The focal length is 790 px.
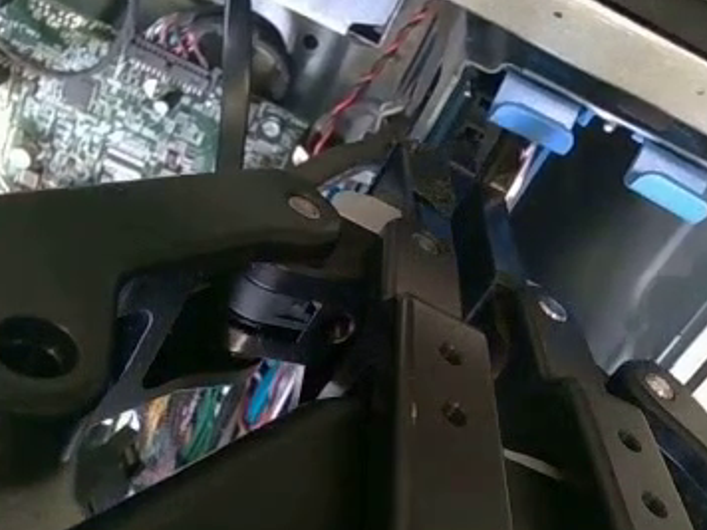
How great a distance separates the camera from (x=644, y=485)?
0.085 m

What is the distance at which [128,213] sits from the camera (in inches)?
3.60

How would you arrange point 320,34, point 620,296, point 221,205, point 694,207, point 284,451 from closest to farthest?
point 284,451 → point 221,205 → point 694,207 → point 620,296 → point 320,34

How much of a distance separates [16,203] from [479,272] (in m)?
0.077

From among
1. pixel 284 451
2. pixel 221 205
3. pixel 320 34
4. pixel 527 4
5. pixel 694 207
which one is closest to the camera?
pixel 284 451

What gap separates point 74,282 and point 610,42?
9.0 centimetres

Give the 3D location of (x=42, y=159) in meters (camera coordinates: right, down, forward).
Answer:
(-0.123, -0.042, 0.322)

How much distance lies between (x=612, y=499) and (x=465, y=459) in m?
0.017

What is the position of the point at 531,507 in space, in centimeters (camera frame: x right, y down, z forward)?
(1.9, 2.6, 8.5)

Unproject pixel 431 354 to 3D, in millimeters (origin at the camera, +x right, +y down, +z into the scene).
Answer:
(9, 10, 90)

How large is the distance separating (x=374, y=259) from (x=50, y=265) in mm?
49

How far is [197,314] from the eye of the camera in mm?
104

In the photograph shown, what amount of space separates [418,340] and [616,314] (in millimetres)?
125

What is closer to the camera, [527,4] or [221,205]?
[221,205]

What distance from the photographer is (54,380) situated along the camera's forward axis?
6.8 cm

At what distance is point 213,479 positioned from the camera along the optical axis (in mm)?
72

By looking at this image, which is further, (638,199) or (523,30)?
(638,199)

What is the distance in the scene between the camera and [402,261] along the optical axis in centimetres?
11.4

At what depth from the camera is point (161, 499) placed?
0.069 meters

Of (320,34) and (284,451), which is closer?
(284,451)

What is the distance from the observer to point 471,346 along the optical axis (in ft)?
0.312

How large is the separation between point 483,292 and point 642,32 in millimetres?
49

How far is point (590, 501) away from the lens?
8.4 cm
